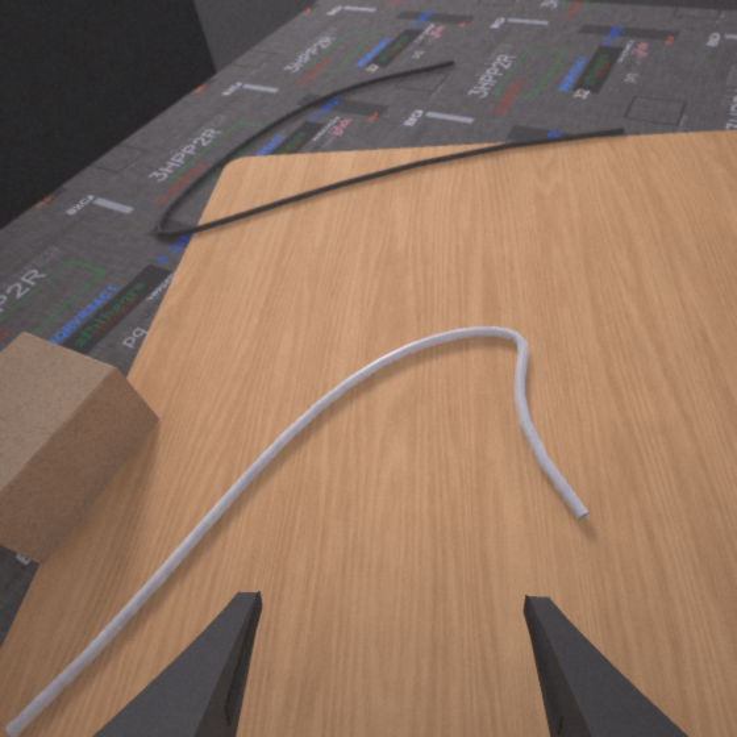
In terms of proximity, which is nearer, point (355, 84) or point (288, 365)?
point (288, 365)

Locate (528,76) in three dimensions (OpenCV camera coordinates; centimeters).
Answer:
(11.6, -21.1, 37.0)

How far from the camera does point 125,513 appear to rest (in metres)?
0.20

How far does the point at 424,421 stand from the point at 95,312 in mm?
185

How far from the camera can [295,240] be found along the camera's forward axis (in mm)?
286

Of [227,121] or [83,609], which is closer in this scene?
[83,609]

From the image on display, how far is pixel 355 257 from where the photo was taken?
27.2cm

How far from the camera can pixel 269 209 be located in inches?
12.07

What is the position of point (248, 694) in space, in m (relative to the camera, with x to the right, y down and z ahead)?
(-0.037, 0.099, 0.156)

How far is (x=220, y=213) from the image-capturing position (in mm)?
310

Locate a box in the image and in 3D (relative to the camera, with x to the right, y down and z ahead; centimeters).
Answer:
(59, 440), at (-10.7, 2.5, 17.8)

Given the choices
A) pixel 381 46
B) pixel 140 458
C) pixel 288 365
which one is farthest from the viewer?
pixel 381 46

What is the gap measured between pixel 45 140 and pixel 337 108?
1.198ft

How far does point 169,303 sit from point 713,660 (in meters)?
0.26

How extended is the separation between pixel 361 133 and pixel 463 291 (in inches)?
6.58

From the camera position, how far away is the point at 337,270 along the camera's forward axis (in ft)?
0.88

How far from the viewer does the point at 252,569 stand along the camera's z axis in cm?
17.9

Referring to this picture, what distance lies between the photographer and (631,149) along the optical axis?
0.30 m
